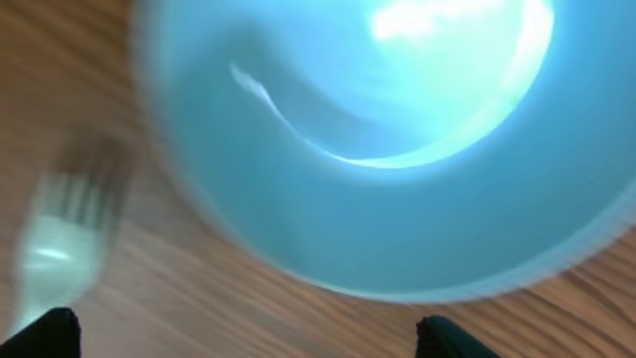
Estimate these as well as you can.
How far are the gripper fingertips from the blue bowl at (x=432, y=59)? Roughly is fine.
10 centimetres

